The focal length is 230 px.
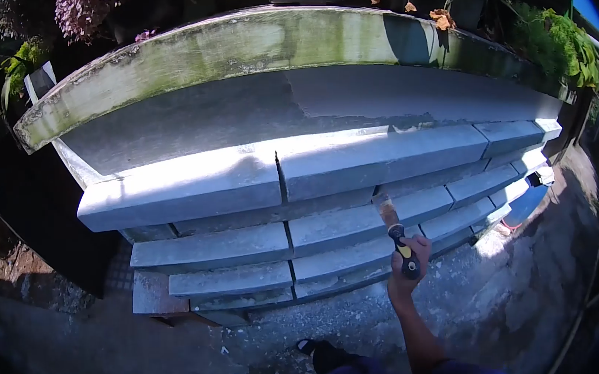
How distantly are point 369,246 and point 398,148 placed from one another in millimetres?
571

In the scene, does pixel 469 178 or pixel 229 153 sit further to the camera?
pixel 469 178

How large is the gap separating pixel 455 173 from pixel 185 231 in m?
0.97

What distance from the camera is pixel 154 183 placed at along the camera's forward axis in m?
0.41

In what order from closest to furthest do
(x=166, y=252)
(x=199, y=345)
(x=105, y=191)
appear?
(x=105, y=191) → (x=166, y=252) → (x=199, y=345)

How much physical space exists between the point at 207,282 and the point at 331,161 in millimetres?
706

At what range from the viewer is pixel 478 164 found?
741 mm

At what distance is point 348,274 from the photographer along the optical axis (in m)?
1.11

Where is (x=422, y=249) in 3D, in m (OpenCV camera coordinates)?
(0.216, 0.110, 0.345)

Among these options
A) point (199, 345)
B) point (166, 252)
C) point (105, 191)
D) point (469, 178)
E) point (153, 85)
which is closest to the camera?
point (153, 85)

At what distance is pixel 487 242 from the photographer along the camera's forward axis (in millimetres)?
1712

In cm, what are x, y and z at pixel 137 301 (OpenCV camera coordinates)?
(-100.2, 73.3, 101.3)

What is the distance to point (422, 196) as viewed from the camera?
28.52 inches

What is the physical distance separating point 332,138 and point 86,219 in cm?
62.6

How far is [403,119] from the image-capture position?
479mm

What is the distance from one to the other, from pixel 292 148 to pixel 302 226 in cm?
28.4

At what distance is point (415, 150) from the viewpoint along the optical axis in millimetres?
453

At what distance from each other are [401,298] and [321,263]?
530mm

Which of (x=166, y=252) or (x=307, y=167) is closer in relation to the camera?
(x=307, y=167)

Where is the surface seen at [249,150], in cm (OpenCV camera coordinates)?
(-10.3, -7.6, 45.5)

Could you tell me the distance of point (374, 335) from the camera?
1.28 metres

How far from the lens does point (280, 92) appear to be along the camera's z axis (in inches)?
14.81

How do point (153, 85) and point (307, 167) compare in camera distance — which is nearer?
point (153, 85)
